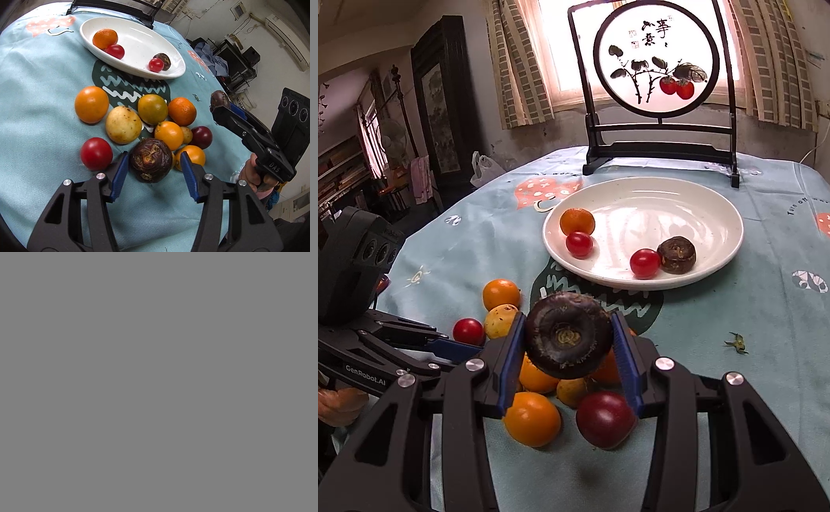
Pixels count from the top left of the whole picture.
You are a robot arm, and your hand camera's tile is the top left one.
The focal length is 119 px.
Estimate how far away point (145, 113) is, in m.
0.14
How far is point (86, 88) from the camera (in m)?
0.10
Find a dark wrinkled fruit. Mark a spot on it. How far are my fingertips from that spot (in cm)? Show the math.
Where the fingertips would meet: pixel (155, 153), depth ≈ 13.1 cm
Dark wrinkled fruit: pixel (151, 160), depth ≈ 10.4 cm
Forward = object depth - fingertip depth = 10.4 - 13.1 = -2.7 cm
Right of the fingertips ≈ -0.4 cm
Down from the fingertips ≈ -0.1 cm
Straight-line distance = √(forward² + right² + down²) = √((-2.7)² + (-0.4)² + (-0.1)²) = 2.7 cm
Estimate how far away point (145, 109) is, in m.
0.14
